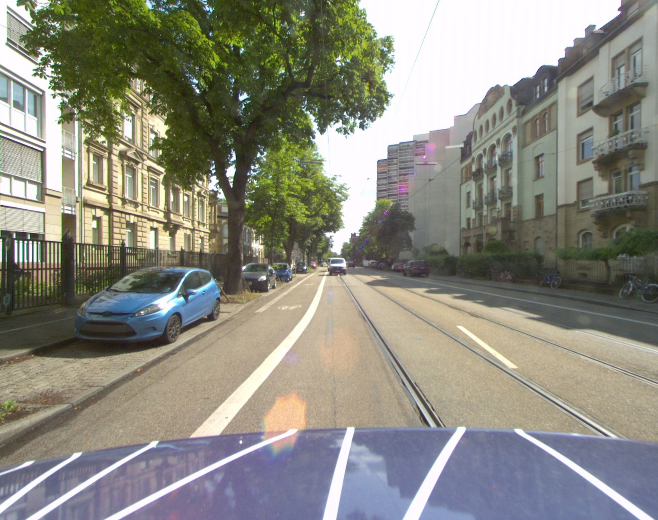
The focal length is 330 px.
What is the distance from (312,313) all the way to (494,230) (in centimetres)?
2694

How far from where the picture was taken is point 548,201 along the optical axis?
26.1 m

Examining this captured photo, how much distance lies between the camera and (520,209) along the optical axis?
2959 centimetres

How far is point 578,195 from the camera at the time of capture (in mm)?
22830

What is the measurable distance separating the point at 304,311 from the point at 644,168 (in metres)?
20.8

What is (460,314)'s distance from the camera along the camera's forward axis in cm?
977

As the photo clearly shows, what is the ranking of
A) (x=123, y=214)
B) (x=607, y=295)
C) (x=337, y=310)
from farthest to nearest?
(x=123, y=214)
(x=607, y=295)
(x=337, y=310)

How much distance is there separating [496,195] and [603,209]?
50.1 ft

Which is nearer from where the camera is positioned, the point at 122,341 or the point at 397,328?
the point at 122,341

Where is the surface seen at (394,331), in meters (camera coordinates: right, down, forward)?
(1.58, 1.68, 7.54)

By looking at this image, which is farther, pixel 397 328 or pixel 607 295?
pixel 607 295

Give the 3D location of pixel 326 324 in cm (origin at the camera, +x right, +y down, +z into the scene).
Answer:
(0, 169, 855)

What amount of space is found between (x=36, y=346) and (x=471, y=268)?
27463mm

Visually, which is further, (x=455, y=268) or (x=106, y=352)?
(x=455, y=268)

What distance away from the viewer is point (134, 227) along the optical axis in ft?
79.3

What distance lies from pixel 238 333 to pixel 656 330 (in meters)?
10.2

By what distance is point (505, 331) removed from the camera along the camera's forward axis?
7.37m

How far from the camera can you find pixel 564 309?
428 inches

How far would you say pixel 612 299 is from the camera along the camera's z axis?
41.2ft

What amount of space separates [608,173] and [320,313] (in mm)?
21576

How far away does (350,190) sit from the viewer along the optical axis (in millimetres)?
27999

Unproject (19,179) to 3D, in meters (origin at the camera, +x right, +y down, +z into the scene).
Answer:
(-13.84, -3.59, 15.93)

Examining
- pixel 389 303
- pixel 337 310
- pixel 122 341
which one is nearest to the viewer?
pixel 122 341
